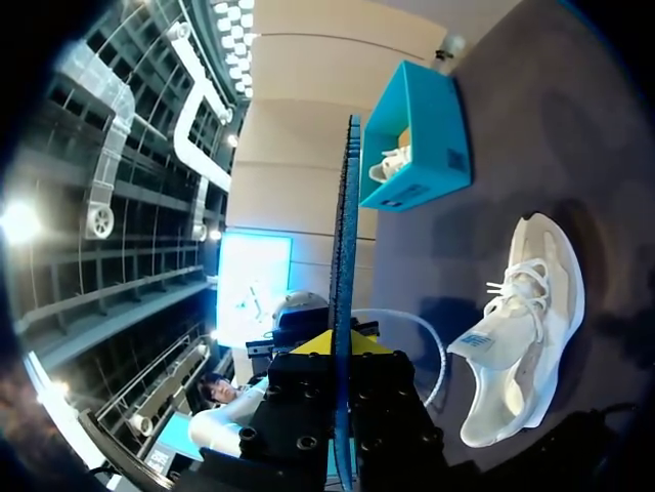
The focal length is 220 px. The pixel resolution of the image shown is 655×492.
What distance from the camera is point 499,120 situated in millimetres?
251

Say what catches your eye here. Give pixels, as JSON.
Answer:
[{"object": "insole", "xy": [346, 246]}]

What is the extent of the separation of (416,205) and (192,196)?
6.311 meters

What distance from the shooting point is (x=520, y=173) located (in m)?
0.231

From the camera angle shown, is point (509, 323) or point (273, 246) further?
point (273, 246)

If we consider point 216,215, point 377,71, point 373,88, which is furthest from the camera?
point 216,215

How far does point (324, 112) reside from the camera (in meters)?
1.940

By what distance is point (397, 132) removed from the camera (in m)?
0.672

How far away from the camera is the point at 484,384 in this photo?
7.14 inches

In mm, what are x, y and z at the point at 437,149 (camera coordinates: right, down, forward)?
(175, -189, 335)

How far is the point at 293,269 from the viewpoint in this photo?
198.0cm

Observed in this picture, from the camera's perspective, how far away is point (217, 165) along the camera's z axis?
15.685 ft

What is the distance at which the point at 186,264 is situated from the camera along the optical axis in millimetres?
5373

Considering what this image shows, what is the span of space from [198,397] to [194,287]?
12.027 feet

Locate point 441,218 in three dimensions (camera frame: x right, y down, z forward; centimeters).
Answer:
(23.0, -7.7, 45.8)

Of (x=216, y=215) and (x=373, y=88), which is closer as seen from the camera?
(x=373, y=88)

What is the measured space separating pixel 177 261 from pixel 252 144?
516.2 centimetres

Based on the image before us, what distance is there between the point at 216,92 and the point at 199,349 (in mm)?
7477
